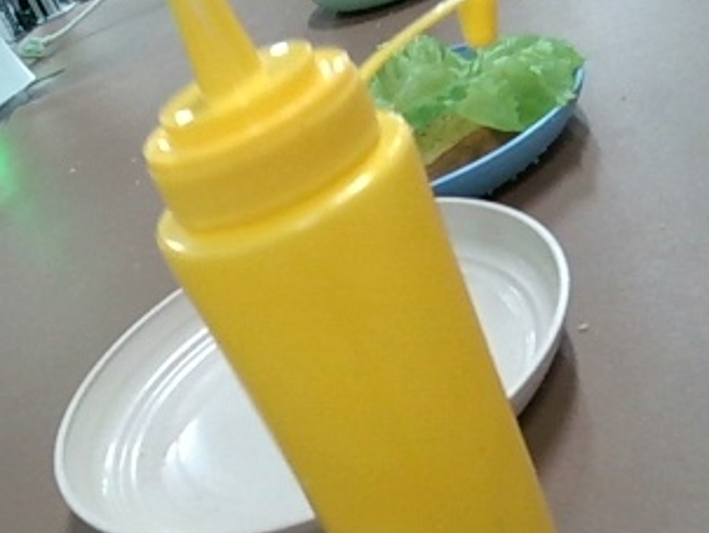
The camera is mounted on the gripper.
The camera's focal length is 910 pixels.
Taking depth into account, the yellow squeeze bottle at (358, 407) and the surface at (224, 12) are 7 cm apart.
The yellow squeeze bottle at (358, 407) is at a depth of 16 cm.
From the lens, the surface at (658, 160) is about 41 cm away.
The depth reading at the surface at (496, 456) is 17 cm.
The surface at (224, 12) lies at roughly 15 cm from the camera.
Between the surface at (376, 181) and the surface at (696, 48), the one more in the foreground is the surface at (376, 181).
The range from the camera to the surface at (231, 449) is 33 cm.
